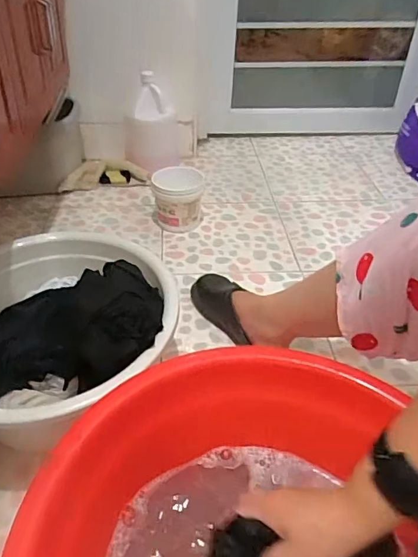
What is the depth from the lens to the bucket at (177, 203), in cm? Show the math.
Opposite edges: (177, 165), (177, 232)
Actual span across the line of sight ≈ 16.2 cm
Apparent span = 232 - 165 = 67 px
Focal length ≈ 460 px
Distance = focal length · actual span / apparent span = 460 · 16.2 / 67 = 111.2 cm
